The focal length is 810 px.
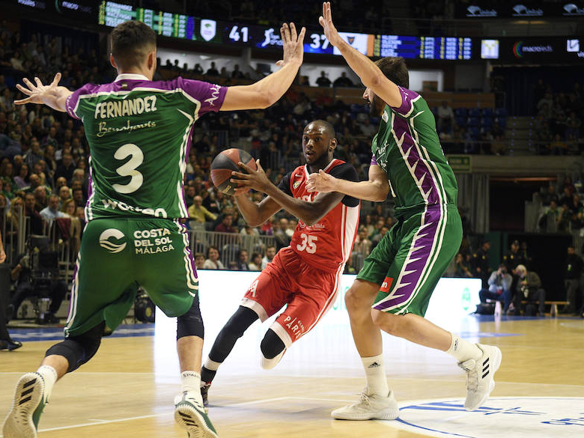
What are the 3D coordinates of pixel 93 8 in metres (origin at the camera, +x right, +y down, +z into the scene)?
(-5.83, -6.19, 23.62)

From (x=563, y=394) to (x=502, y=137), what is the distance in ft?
82.7

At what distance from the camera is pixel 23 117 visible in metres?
17.1

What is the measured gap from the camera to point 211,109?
3.75 m

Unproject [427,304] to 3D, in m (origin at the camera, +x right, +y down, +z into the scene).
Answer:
(0.83, 0.52, 4.96)

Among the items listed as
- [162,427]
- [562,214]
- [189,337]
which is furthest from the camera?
[562,214]

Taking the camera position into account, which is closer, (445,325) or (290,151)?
(445,325)

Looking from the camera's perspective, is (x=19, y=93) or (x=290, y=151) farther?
(x=290, y=151)

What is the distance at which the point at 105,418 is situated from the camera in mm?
4756

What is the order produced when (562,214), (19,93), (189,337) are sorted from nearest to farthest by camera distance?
(189,337) → (19,93) → (562,214)

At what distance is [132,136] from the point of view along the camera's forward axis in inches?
142

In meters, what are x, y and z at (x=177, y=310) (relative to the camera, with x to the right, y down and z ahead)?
(-0.52, 0.41, 3.62)

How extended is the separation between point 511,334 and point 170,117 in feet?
34.9

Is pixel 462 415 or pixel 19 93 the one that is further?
pixel 19 93

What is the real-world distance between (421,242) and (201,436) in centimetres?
200

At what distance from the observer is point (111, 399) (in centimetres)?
552

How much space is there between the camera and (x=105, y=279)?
357 cm

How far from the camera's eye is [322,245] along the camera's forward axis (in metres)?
5.65

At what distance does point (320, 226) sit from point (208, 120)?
20643mm

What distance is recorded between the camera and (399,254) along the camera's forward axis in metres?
4.80

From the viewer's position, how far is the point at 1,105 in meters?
17.0

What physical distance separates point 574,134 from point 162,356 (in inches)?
954

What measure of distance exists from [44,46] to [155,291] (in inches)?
858
